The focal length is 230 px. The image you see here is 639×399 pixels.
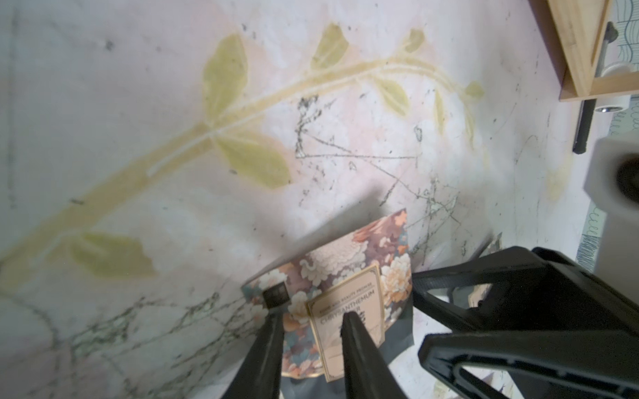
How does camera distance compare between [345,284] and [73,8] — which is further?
[345,284]

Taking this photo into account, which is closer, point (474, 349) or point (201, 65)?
point (201, 65)

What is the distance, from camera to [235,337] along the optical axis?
8.9 centimetres

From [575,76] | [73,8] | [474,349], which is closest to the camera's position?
[73,8]

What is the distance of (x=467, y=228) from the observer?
0.192 meters

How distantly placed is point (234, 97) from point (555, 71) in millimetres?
357

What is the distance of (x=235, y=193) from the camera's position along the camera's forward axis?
0.080 meters

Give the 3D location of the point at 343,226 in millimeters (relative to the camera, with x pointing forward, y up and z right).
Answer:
(112, -12, 11)

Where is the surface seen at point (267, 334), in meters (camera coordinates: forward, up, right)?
(0.080, -0.043, -0.018)

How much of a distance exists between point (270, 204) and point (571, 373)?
13.1 cm

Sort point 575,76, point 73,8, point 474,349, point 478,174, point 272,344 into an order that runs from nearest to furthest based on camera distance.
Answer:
1. point 73,8
2. point 272,344
3. point 474,349
4. point 478,174
5. point 575,76

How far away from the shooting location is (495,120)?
0.192 metres

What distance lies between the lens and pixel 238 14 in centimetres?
7.2

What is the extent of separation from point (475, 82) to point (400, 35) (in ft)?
0.278

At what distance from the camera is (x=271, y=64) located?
8.1 centimetres

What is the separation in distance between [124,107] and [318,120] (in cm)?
6.3

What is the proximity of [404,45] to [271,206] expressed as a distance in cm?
10.2

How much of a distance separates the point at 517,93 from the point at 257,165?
246 mm

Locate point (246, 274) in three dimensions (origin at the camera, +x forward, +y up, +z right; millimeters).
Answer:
(87, -26, -27)

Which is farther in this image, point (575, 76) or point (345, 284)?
point (575, 76)

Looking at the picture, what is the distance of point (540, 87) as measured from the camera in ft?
0.795

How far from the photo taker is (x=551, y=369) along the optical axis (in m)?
0.096

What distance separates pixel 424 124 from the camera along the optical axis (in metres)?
0.137
